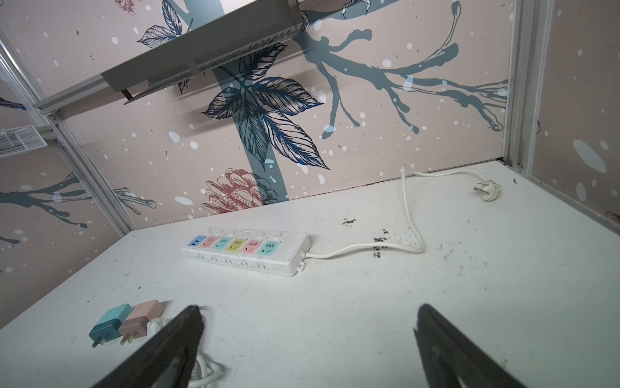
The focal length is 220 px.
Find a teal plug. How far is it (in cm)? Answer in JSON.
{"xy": [104, 332], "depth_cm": 35.0}
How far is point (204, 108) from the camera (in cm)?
60.1
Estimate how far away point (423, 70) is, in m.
0.478
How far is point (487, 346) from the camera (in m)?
0.212
